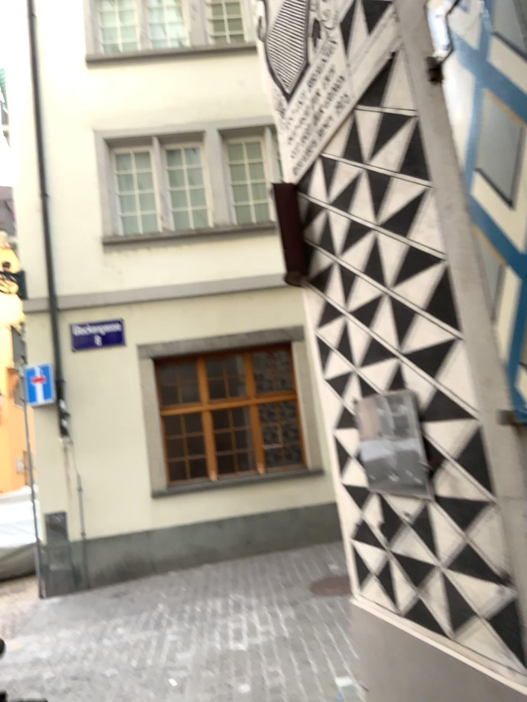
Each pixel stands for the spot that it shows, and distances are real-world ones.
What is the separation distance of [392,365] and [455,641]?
3.38 feet

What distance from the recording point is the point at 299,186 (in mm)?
3113

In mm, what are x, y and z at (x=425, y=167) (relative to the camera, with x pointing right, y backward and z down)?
(552, -2035, -624)

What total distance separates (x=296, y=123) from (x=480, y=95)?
148 centimetres

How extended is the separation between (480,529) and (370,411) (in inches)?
30.3

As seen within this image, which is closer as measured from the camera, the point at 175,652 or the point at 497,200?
the point at 497,200

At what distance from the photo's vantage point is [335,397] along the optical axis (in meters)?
2.99

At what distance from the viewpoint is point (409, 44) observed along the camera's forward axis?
2.06 m

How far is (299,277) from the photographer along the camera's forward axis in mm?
3113

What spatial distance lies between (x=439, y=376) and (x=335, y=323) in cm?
87

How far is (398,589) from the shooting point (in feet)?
8.17

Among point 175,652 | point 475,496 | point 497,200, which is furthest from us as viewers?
point 175,652

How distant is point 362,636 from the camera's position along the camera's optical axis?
2.83m

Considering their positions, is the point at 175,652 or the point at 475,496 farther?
the point at 175,652

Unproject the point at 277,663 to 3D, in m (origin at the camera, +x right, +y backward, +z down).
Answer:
(0.09, -4.16, 2.21)

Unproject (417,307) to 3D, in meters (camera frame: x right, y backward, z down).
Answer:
(0.56, -2.17, -0.15)

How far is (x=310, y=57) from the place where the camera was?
112 inches

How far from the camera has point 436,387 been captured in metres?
2.10

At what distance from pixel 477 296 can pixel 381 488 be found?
3.49 ft

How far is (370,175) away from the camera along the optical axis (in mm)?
2404

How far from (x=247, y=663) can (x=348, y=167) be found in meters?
3.51

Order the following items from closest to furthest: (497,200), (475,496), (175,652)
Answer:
(497,200), (475,496), (175,652)
